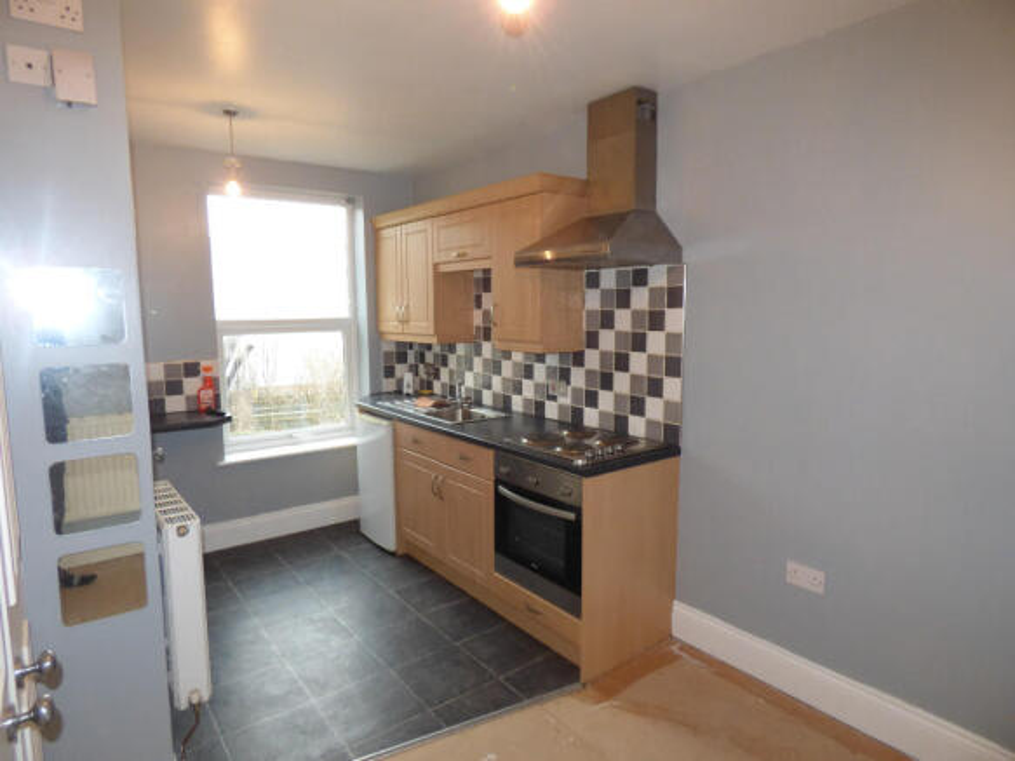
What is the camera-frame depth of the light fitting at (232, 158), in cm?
280.3
